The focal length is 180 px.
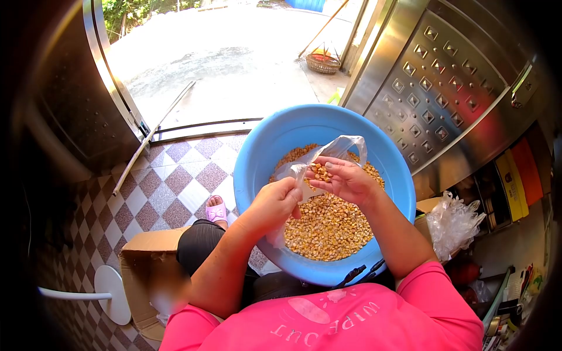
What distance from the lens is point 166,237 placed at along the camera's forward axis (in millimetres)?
469

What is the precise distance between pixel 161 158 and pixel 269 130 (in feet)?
2.75

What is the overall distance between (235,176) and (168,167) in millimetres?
773

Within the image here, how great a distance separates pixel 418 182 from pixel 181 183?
4.172ft

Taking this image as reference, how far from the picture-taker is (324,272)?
29.2 centimetres

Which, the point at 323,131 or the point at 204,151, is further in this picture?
the point at 204,151

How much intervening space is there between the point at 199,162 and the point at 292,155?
0.60m

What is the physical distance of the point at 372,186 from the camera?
322 mm

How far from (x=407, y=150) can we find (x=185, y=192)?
43.49 inches

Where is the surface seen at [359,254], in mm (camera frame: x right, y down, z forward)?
(181, 197, 421)

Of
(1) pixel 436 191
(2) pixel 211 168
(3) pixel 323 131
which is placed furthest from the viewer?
(2) pixel 211 168

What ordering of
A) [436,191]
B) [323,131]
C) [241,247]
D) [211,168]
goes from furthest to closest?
[211,168], [436,191], [323,131], [241,247]

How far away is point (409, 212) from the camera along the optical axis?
0.39m

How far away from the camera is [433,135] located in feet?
1.79

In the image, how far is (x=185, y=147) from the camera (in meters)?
0.91

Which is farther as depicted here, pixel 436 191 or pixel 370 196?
pixel 436 191

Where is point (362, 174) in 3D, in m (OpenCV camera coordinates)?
(0.136, -0.012, 0.326)

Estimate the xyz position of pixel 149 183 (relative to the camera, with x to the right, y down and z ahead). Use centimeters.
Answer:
(-79.1, 1.8, 77.9)

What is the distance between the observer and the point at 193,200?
31.44 inches

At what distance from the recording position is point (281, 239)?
0.935 ft

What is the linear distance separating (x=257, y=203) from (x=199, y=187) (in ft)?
2.30

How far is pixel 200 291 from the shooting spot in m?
0.23
